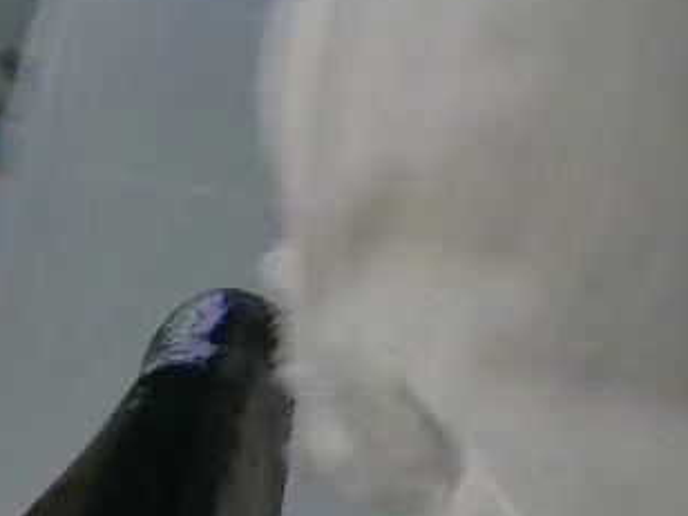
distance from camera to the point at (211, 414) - 0.074 m
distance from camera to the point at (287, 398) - 0.087 m
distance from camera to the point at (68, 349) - 0.261 m
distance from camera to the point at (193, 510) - 0.067 m
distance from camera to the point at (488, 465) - 0.064 m
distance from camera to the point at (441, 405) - 0.068 m
